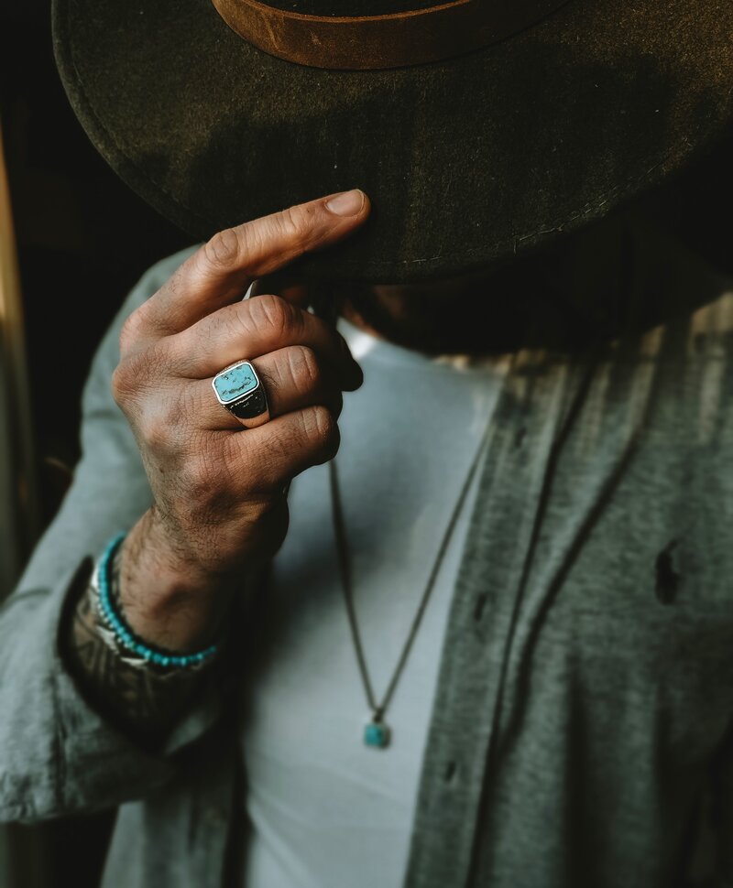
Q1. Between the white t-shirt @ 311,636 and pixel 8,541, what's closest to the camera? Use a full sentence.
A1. Comparing the white t-shirt @ 311,636 with pixel 8,541, the nearer to the camera is the white t-shirt @ 311,636.

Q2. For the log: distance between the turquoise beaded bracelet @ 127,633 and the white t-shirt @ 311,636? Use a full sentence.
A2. A straight line from the turquoise beaded bracelet @ 127,633 to the white t-shirt @ 311,636 would be 9.2 centimetres long.

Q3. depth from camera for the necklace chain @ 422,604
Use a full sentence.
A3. The estimated depth of the necklace chain @ 422,604 from the camera is 50.4 centimetres.

